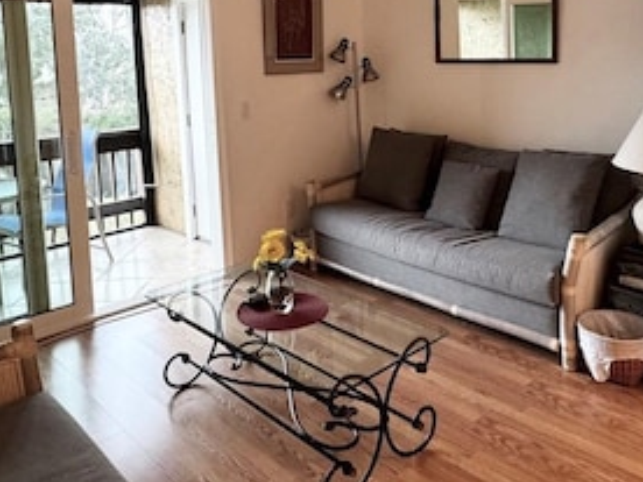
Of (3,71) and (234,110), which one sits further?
(234,110)

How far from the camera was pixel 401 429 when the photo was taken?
257 cm

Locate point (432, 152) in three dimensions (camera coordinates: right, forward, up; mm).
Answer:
(739, 4019, 617)

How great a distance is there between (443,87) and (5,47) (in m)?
2.72

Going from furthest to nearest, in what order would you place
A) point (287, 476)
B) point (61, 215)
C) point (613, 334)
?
point (61, 215) → point (613, 334) → point (287, 476)

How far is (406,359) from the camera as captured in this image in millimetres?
2400

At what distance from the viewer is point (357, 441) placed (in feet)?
8.21

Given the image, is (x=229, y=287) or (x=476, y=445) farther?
(x=229, y=287)

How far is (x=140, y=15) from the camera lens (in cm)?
523

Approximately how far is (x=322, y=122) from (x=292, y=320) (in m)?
2.32

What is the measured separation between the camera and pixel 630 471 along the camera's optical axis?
2.30 m

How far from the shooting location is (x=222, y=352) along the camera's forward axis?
10.1ft

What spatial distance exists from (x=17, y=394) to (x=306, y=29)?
303 cm

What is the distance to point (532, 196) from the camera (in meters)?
3.29

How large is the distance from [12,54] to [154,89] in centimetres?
230

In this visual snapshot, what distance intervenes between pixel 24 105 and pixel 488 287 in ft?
8.52

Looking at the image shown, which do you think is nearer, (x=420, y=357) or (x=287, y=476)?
(x=287, y=476)

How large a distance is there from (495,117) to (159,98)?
2987 millimetres

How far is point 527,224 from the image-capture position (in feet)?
10.8

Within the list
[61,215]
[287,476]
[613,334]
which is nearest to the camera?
[287,476]

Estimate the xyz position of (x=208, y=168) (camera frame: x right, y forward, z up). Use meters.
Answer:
(-0.77, 4.16, 0.52)

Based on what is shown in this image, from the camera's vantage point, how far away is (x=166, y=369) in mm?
3049

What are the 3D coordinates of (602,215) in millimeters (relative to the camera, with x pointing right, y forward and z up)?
(1467, 3201, 160)
